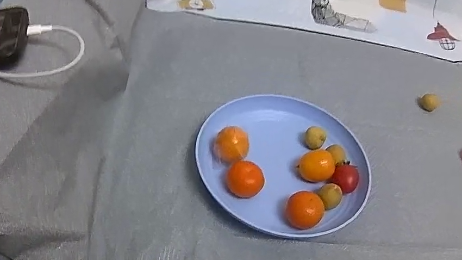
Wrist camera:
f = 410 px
Q: Which would a vertical shutter slit moving right-to-left across the frame expose first, the yellow-green fruit @ (x=329, y=193) or the orange @ (x=244, y=180)?
A: the yellow-green fruit
Q: Of two statements, 'the yellow-green fruit @ (x=329, y=193) is left of the centre' and 'the yellow-green fruit @ (x=329, y=193) is right of the centre', which is true, the second or the first?
A: the second
